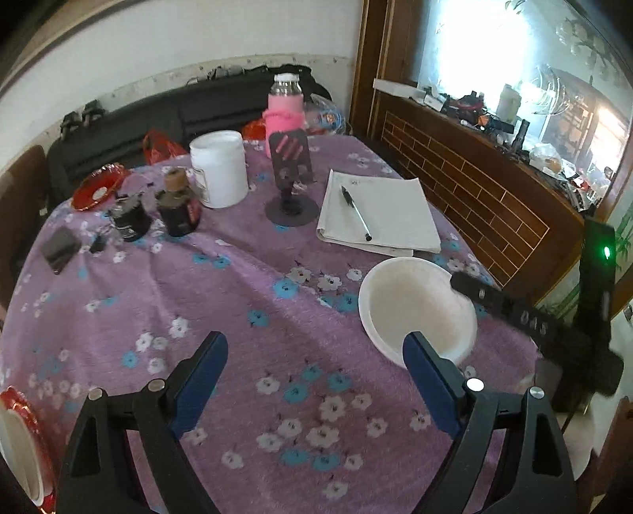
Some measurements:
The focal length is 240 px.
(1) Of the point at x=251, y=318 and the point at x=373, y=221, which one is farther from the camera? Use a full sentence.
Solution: Looking at the point at x=373, y=221 and the point at x=251, y=318, the one further back is the point at x=373, y=221.
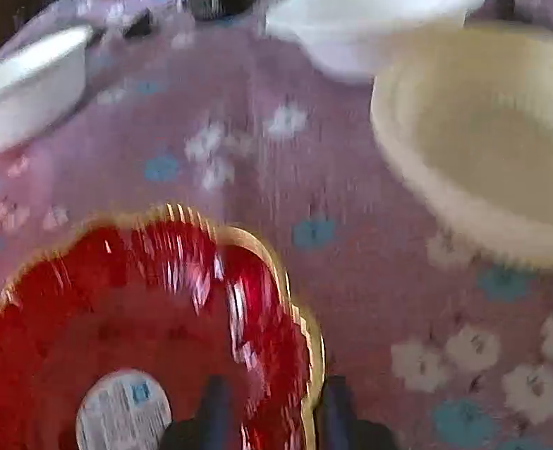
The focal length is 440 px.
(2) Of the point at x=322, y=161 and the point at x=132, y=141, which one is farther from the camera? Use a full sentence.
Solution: Looking at the point at x=132, y=141 and the point at x=322, y=161, the one further back is the point at x=132, y=141.
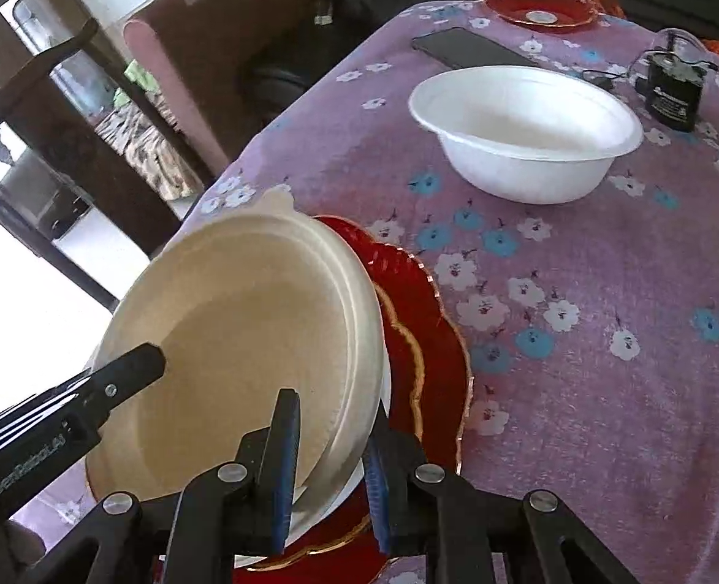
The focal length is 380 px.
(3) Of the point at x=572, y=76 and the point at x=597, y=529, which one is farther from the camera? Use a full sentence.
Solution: Looking at the point at x=597, y=529 and the point at x=572, y=76, the one further back is the point at x=572, y=76.
